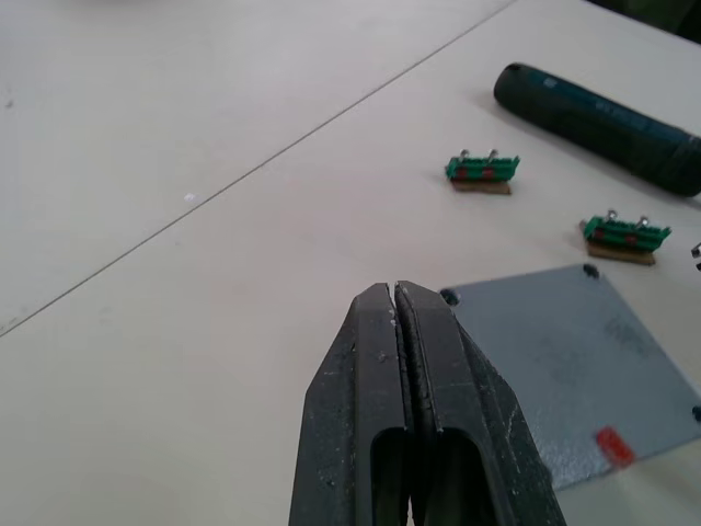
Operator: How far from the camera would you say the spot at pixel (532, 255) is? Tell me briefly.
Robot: 25.0 cm from the camera.
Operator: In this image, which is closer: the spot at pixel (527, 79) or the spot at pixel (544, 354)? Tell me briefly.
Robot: The spot at pixel (544, 354), it seems.
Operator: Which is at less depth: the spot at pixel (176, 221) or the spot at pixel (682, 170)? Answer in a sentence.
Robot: The spot at pixel (176, 221) is closer.
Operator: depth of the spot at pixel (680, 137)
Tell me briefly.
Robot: Close to 28.7 cm.
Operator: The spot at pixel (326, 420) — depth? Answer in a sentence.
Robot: It's about 6.1 cm away.
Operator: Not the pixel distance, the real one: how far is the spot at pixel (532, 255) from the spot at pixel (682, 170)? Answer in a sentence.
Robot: My estimate is 13.9 cm.
